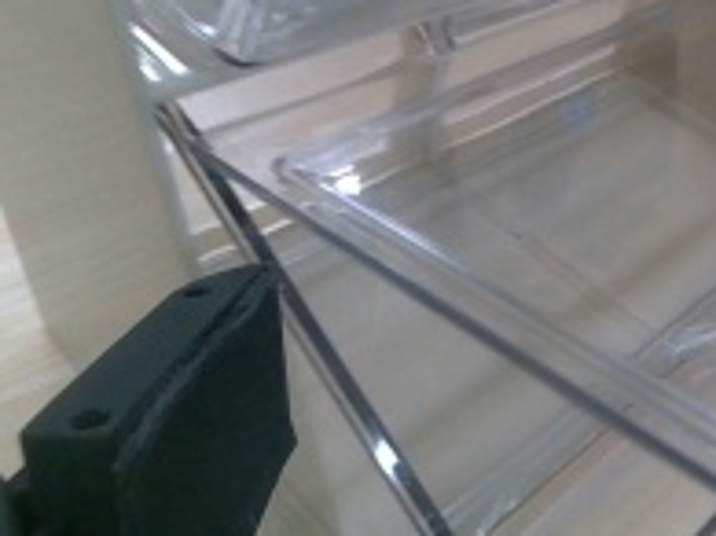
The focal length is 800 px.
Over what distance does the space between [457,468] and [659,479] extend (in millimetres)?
55

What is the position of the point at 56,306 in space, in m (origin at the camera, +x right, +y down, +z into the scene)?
(-0.072, 0.009, 0.213)

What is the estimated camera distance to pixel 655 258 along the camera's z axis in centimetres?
26.3

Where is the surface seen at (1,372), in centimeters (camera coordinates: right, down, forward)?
(-9.1, 2.7, 22.8)

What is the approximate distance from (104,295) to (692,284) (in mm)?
182

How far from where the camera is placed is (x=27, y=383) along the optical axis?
0.741 ft

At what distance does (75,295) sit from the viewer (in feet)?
0.631

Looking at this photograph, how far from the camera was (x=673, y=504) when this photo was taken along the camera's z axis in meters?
0.201

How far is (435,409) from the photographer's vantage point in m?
0.220

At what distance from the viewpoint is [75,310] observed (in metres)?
0.198

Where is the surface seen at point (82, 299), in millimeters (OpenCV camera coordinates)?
(-58, 7, 188)

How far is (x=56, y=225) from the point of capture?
180 millimetres

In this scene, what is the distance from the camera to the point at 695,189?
291mm

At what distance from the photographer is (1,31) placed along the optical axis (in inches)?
6.12
